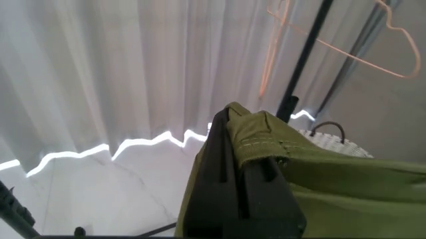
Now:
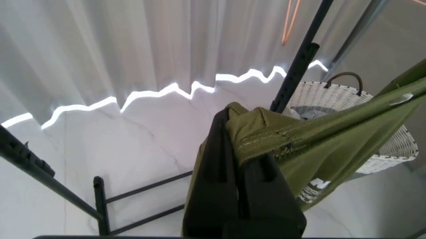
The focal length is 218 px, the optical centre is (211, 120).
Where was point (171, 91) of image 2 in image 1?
[164, 140]
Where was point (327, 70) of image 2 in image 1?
[313, 119]
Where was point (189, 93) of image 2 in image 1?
[182, 141]
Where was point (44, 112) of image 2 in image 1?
[32, 159]
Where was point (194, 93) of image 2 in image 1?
[187, 141]
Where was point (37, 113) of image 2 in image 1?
[25, 160]
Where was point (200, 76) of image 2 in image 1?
[192, 124]
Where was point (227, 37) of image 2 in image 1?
[218, 89]
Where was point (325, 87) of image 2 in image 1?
[310, 135]
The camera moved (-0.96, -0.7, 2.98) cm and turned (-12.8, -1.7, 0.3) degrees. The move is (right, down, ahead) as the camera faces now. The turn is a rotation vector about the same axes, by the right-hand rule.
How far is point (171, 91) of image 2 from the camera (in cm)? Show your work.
Same point in image 1: (164, 140)
Lens distortion: small
With the camera's turn undone = (164, 140) rotated by (12.8, 1.7, -0.3) degrees = (171, 91)
Parallax in x = 171 - 171 = 0 px, too small to triangulate
Depth by eye: about 144.5 cm
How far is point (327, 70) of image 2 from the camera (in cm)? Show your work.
Same point in image 1: (313, 119)
Lens distortion: small
With the camera's turn undone = (313, 119) rotated by (12.8, 1.7, -0.3) degrees = (324, 68)
Parallax in x = 324 - 327 = -3 px, too small to triangulate
Depth by eye: about 166.4 cm
